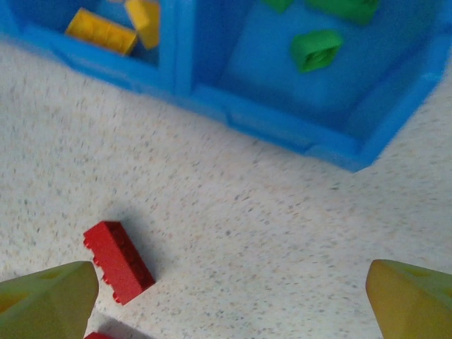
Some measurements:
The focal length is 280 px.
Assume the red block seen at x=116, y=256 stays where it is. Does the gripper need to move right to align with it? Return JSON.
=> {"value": false}
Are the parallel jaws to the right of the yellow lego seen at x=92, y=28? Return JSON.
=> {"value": true}
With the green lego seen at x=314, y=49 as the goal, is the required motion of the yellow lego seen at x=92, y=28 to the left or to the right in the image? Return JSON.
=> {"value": "right"}
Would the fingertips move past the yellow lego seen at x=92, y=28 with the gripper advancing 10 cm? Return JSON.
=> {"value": false}
